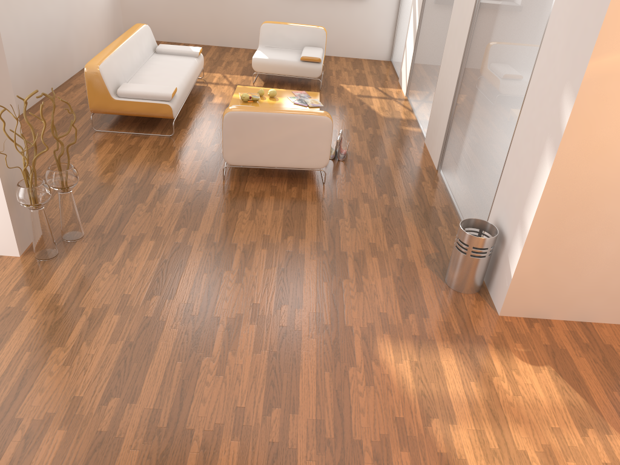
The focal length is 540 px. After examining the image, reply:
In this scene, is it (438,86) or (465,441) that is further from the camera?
(438,86)

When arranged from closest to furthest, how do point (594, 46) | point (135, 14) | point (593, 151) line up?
point (594, 46) < point (593, 151) < point (135, 14)

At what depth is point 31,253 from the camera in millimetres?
3600

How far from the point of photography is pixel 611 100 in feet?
8.82

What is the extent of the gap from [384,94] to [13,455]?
6.05 metres

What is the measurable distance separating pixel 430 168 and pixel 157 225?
2.72 metres

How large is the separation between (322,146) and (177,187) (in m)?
1.27

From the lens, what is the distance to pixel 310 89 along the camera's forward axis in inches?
279

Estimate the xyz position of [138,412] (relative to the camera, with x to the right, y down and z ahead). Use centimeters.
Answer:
(-83, 87, 260)

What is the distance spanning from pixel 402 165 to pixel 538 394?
285 cm

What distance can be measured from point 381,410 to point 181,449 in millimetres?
990

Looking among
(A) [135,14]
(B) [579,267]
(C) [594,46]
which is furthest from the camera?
(A) [135,14]

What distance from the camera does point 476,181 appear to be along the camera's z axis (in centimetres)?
414

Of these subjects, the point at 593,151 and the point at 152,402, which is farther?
the point at 593,151

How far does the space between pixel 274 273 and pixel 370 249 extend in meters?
0.78

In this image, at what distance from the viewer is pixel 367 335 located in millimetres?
3190

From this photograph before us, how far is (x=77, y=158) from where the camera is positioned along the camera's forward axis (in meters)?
4.84

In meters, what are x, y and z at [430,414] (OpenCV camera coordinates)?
(0.62, 0.93, 2.74)

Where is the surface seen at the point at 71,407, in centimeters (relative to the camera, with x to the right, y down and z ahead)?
(-115, 84, 260)

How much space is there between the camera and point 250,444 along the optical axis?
2.50 metres

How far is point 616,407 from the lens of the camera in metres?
2.87

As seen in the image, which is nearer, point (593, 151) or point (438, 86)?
point (593, 151)

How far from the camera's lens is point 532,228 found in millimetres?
3098
